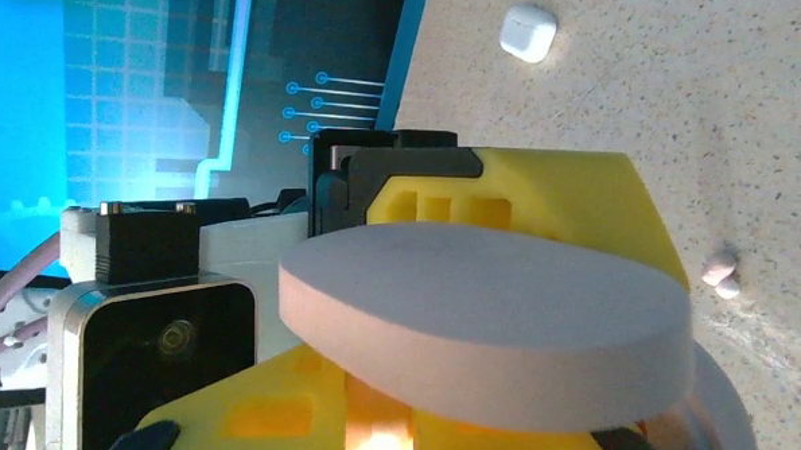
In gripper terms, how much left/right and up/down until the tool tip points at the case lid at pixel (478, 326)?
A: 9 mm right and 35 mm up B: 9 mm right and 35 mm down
A
